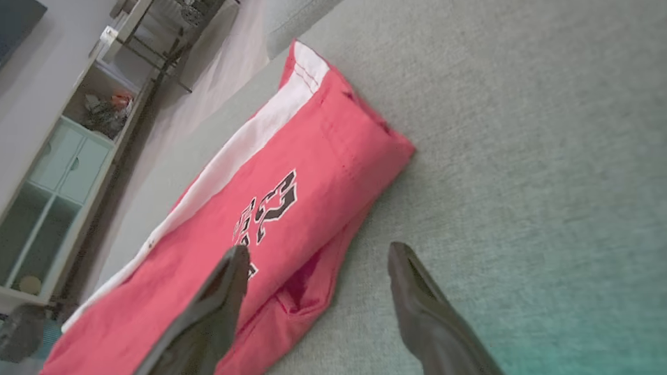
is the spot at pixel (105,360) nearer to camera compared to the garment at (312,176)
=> no
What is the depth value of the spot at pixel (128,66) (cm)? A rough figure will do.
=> 236 cm
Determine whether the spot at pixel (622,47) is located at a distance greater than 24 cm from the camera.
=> no
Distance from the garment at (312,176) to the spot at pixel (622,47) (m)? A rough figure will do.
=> 0.11 m
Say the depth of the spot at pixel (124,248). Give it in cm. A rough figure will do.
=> 38 cm
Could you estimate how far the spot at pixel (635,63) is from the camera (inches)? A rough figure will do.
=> 4 in
